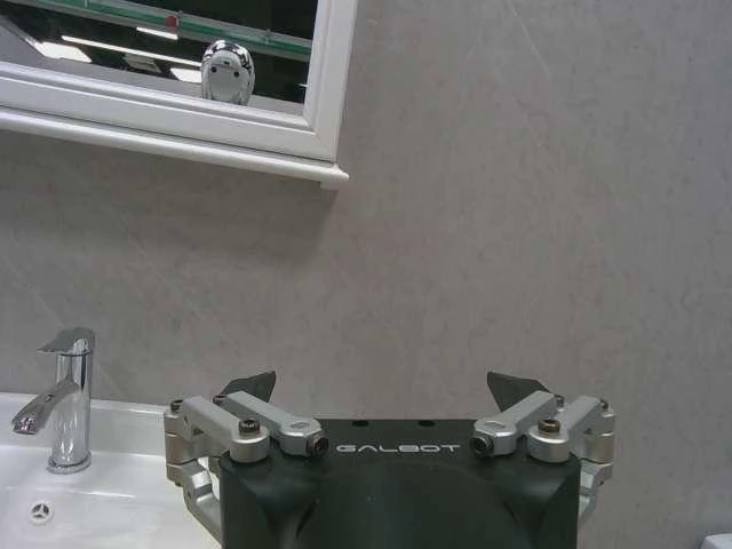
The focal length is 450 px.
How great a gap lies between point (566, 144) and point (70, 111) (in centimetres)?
71.9

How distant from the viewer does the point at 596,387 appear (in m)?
0.783

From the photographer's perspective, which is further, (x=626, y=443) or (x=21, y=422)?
(x=626, y=443)

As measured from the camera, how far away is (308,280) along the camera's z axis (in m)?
0.695

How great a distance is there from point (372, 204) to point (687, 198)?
0.568 metres

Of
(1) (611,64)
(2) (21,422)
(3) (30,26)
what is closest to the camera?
(2) (21,422)

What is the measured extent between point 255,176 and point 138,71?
0.649ft

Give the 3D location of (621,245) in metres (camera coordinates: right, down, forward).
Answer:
(0.457, -0.053, 0.765)

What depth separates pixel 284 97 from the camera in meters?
0.598

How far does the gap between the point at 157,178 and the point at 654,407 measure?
93.4 centimetres

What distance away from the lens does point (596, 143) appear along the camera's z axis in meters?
0.742

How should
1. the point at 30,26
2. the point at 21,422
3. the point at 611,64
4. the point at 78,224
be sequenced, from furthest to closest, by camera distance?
the point at 611,64
the point at 78,224
the point at 30,26
the point at 21,422

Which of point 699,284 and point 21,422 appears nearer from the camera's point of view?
point 21,422

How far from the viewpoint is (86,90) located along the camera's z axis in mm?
522

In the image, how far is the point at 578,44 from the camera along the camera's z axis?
28.41 inches

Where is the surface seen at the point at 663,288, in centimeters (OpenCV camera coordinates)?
(54.6, 2.3, 78.5)

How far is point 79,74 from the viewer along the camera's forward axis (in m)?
0.551

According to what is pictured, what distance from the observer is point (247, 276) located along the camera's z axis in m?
0.681

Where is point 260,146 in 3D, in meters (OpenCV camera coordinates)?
(-0.122, -0.161, 0.553)

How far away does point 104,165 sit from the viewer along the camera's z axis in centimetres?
63.7

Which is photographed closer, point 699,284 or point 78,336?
point 78,336

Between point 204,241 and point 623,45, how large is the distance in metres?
0.756

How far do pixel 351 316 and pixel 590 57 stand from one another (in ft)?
1.903
